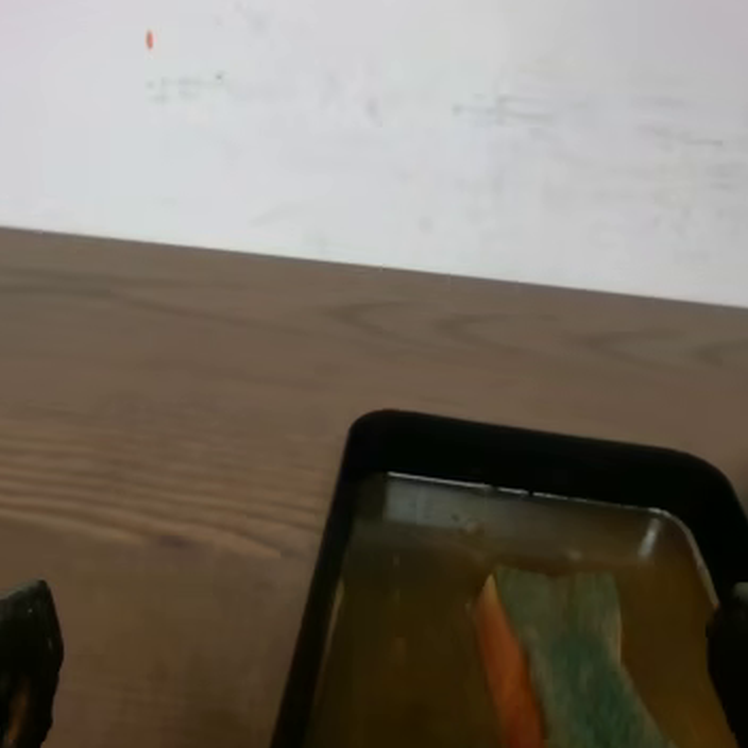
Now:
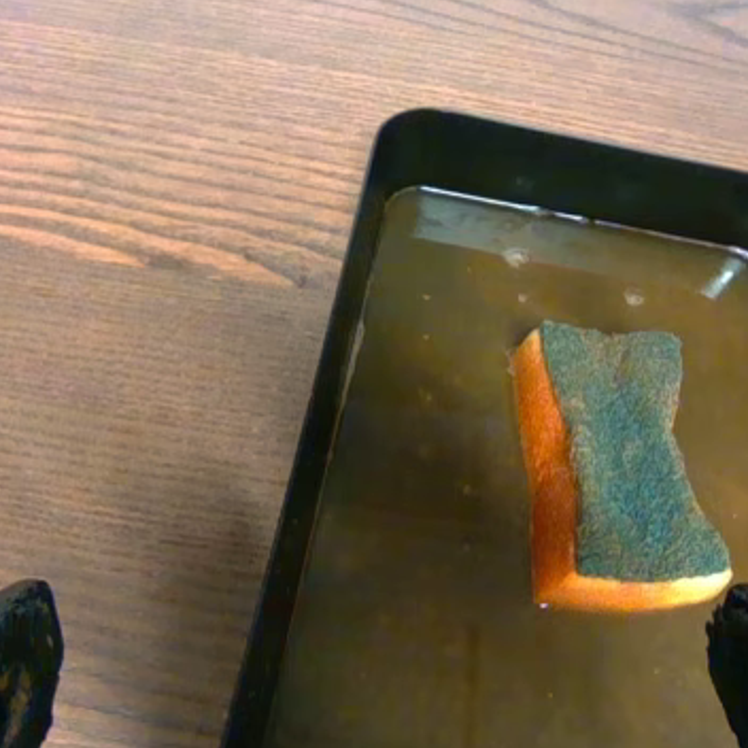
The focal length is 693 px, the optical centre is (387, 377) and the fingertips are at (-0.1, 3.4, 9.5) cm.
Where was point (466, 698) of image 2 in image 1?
out of view
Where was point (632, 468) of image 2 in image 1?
[588, 690]
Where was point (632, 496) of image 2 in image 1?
[591, 714]
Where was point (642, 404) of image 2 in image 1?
[589, 634]
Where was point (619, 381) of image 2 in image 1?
[567, 615]
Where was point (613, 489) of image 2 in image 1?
[573, 709]
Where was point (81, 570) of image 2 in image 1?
out of view
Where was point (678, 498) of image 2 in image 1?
[631, 711]
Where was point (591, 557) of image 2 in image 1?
out of view
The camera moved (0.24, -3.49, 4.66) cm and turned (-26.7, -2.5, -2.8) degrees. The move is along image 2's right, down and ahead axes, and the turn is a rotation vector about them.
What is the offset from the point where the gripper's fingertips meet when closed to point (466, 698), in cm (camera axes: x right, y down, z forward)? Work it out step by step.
In image 1: out of view, so can't triangulate
Depth by eye ~ 20.3 cm
Right of the camera = (x - centre x) * depth / focal length = (466 - 387) * 20.3 / 693 = 2.3 cm
Down from the camera = (y - centre y) * depth / focal length = (698 - 377) * 20.3 / 693 = 9.4 cm
From the fingertips = (right, down, depth) - fingertips = (2.3, 9.4, 20.3) - (-0.1, 3.4, 9.5) = (2.4, 6.0, 10.8) cm
Between the fingers? no
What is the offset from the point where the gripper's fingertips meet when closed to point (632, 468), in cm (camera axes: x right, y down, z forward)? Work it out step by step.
In image 1: (588, 690)
Lens distortion: small
With the camera's turn undone = (588, 690) rotated by (26.7, 2.5, 2.8) degrees = (595, 359)
Shift in y = 359 - 468 = -109 px
Pixels from centre = 359 - 377 = -18 px
Depth = (focal length * move down - pixels from centre * move ahead) / shift = (693 * (-3.49) - (-18) * 4.66) / (-109) = (-2418.57 - (-83.88)) / (-109) = -2334.69 / (-109) = 21.4 cm
Right of the camera = (x - centre x) * depth / focal length = (632 - 387) * 21.4 / 693 = 7.6 cm
Down from the camera = (y - centre y) * depth / focal length = (468 - 377) * 21.4 / 693 = 2.8 cm
From the fingertips = (right, down, depth) - fingertips = (7.6, 2.8, 21.4) - (-0.1, 3.4, 9.5) = (7.7, -0.6, 11.9) cm
Between the fingers? no
